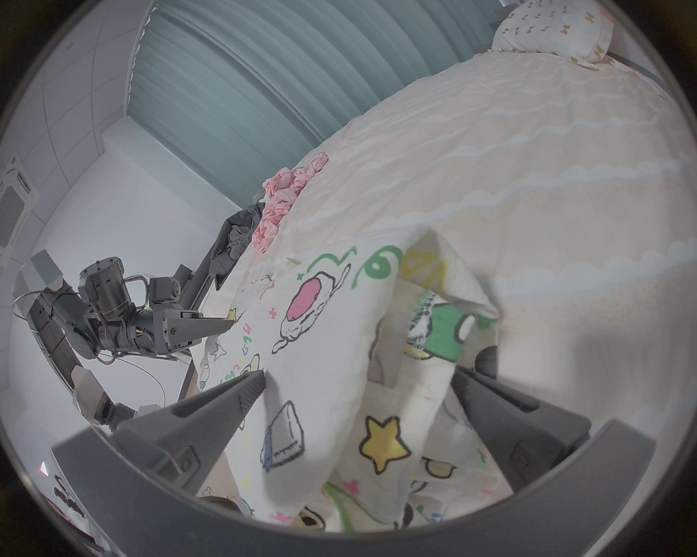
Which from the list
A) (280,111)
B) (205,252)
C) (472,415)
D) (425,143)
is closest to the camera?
(472,415)

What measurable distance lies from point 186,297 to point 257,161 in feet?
5.546

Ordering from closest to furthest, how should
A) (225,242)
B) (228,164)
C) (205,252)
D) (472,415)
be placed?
(472,415), (225,242), (228,164), (205,252)

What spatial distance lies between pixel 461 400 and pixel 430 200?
15.5cm

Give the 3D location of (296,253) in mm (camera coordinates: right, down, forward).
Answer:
(-81, -40, 287)

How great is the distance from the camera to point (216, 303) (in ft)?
1.776

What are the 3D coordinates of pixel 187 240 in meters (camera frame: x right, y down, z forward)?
(-2.064, -0.486, 1.921)

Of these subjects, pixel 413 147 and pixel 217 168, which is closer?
pixel 413 147

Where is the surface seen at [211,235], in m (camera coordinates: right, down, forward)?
(-1.838, -0.585, 2.154)

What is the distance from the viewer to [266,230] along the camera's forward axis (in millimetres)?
494

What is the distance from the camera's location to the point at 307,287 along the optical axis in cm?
10.1

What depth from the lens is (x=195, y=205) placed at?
1845mm

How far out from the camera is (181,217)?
183.9 cm

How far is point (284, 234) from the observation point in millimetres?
373

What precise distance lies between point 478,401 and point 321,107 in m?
1.719

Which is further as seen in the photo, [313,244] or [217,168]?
[217,168]

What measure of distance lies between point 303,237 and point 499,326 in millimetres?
284

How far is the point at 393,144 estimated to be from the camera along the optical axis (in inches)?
10.59

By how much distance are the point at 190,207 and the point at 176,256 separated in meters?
0.628

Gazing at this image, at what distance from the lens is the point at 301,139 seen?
1.340 meters

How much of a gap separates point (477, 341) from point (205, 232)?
2.883 metres

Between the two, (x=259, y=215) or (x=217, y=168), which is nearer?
(x=259, y=215)

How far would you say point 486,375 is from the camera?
2.75 inches
